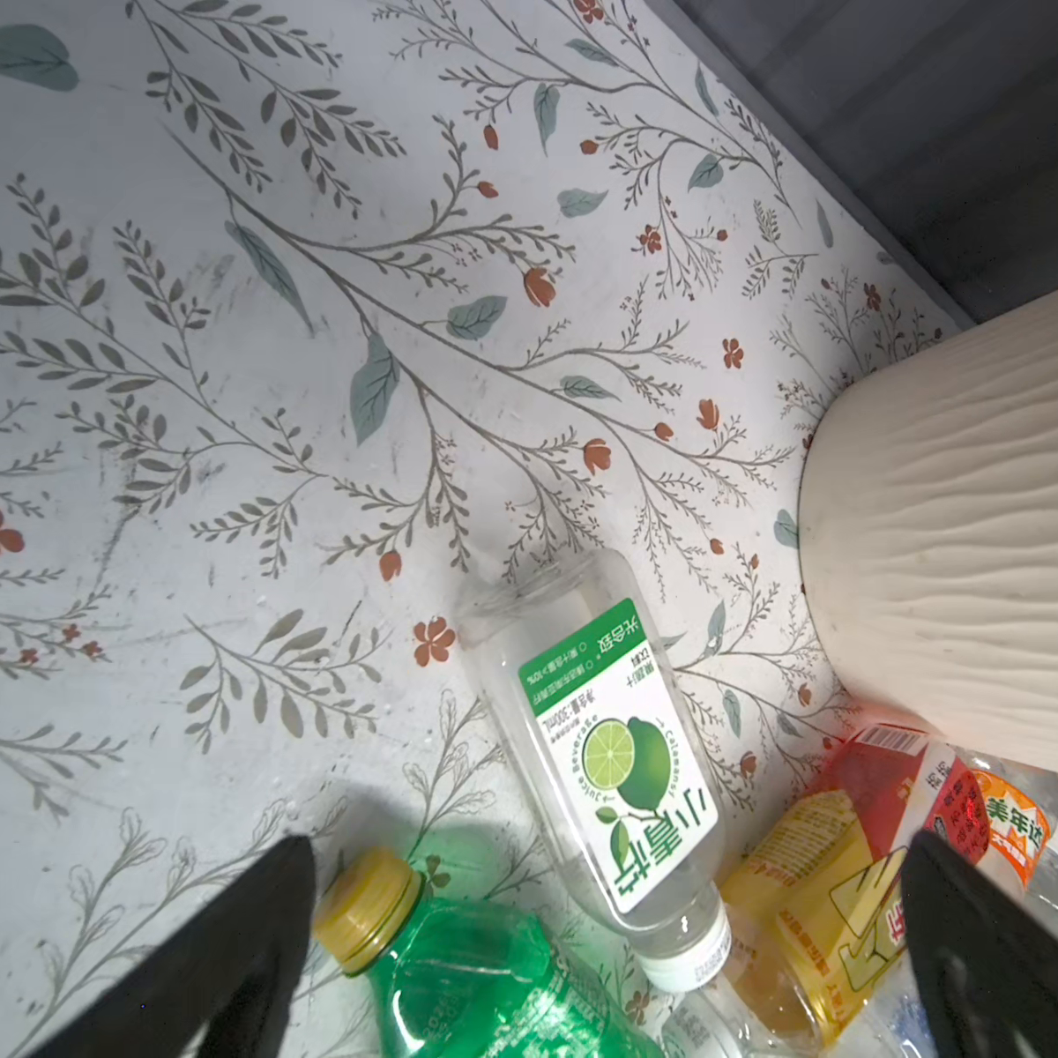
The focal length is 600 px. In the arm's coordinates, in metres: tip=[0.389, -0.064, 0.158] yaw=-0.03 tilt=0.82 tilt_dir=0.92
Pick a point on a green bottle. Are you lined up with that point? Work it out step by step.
Green bottle: pixel (473, 971)
Where the gripper would land if lowered straight down: (390, 744)
Offset right in the picture ≈ 0.023 m
Offset up in the picture ≈ -0.063 m
Picture right, in the arm's axes = (cos(yaw), sin(yaw)) = (cos(-0.03), sin(-0.03)) = (1.000, -0.030)
Picture up, in the arm's axes = (-sin(yaw), cos(yaw)) = (0.030, 1.000)
Move = offset right × picture right + offset up × picture up = 0.023 × (1.000, -0.030) + (-0.063) × (0.030, 1.000) = (0.021, -0.064) m
Goal = tip + move = (0.389, -0.064) + (0.021, -0.064) = (0.410, -0.128) m
Distance to move = √(0.021² + (-0.064)²) = 0.067 m
Lined up (within 0.02 m)? 0.067 ≥ 0.02, so no
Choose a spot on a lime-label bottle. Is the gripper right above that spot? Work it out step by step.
Lime-label bottle: pixel (610, 761)
Where the gripper would land if lowered straight down: (390, 744)
Offset right in the picture ≈ 0.069 m
Offset up in the picture ≈ -0.006 m
Picture right, in the arm's axes = (cos(yaw), sin(yaw)) = (cos(-0.03), sin(-0.03)) = (1.000, -0.030)
Picture up, in the arm's axes = (-sin(yaw), cos(yaw)) = (0.030, 1.000)
Move = offset right × picture right + offset up × picture up = 0.069 × (1.000, -0.030) + (-0.006) × (0.030, 1.000) = (0.069, -0.008) m
Goal = tip + move = (0.389, -0.064) + (0.069, -0.008) = (0.458, -0.072) m
Distance to move = √(0.069² + (-0.008)²) = 0.069 m
Lined up (within 0.02 m)? 0.069 ≥ 0.02, so no
